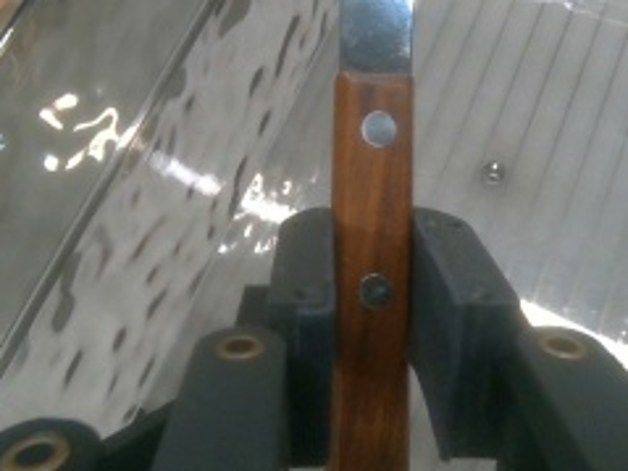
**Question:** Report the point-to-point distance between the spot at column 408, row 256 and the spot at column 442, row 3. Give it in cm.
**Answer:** Approximately 16 cm.

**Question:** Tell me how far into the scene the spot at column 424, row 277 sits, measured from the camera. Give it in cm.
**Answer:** Approximately 8 cm.

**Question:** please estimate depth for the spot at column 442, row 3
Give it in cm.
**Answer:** Approximately 21 cm.

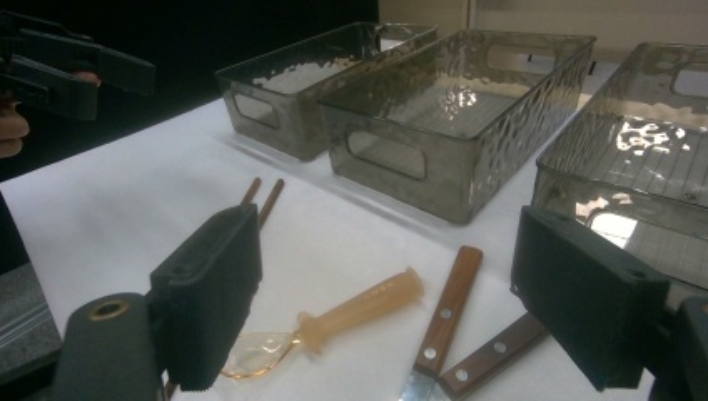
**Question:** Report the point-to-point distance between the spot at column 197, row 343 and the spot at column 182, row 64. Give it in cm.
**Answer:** Approximately 117 cm.

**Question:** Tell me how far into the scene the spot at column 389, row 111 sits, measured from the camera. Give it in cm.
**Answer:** Approximately 40 cm.

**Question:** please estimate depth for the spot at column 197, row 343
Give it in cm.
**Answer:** Approximately 7 cm.

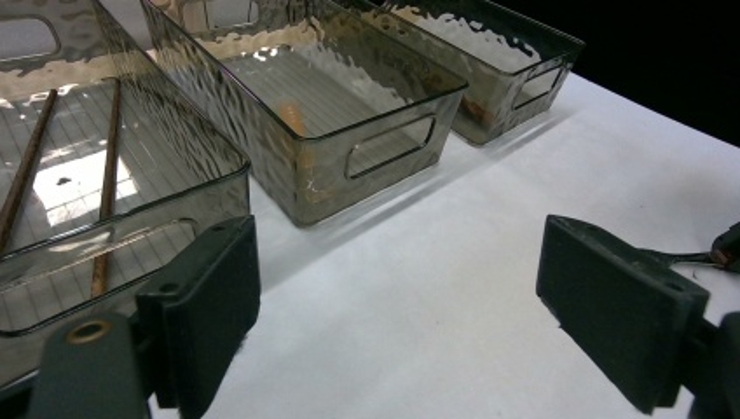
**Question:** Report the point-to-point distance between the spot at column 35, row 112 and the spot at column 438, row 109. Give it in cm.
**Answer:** Approximately 32 cm.

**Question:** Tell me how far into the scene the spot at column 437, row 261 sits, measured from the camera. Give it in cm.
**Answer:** Approximately 26 cm.

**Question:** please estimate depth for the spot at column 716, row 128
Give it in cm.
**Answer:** Approximately 58 cm.

